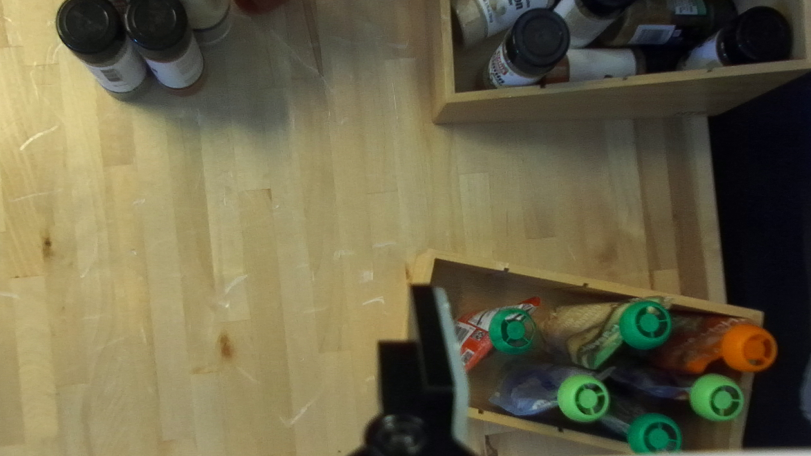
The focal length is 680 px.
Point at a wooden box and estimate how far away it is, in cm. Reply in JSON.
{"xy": [645, 91], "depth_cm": 54.2}
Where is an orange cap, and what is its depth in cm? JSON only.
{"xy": [748, 345], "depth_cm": 45.0}
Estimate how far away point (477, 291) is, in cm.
60.3
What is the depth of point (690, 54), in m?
0.575
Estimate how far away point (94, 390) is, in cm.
58.0
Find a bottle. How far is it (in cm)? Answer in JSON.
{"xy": [87, 24], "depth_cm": 47.8}
